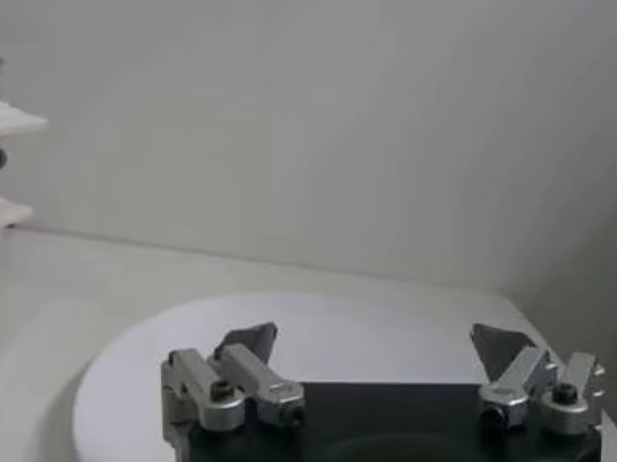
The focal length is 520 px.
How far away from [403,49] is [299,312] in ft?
1.087

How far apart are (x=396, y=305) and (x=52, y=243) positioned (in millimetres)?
418

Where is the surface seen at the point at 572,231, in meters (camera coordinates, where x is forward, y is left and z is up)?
(0.669, -0.356, 0.000)

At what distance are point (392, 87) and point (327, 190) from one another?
150 mm

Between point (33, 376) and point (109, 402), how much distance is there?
0.292 feet

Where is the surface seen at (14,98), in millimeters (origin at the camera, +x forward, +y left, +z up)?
(630, 344, 157)

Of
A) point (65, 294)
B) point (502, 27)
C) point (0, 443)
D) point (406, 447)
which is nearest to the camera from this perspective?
point (406, 447)

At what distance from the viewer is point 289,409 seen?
144 millimetres

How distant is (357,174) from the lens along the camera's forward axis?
64.8 centimetres

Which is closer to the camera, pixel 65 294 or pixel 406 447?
pixel 406 447

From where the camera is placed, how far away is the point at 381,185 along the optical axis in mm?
652

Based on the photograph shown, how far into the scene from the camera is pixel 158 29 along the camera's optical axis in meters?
0.603

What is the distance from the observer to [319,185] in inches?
25.70

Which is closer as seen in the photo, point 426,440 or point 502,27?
point 426,440

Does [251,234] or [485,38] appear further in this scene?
[251,234]

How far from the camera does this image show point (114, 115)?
63.3 centimetres

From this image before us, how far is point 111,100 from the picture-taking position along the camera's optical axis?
62.8cm

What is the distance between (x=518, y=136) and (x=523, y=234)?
0.434 ft

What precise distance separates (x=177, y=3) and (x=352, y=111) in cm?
23.5

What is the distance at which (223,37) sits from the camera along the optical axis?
60.3 centimetres

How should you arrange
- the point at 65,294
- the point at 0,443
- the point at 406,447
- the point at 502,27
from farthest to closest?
the point at 502,27
the point at 65,294
the point at 0,443
the point at 406,447

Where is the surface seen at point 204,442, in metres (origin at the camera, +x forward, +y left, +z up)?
(0.139, 0.027, -0.055)

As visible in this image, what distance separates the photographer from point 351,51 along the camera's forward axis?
60.4cm
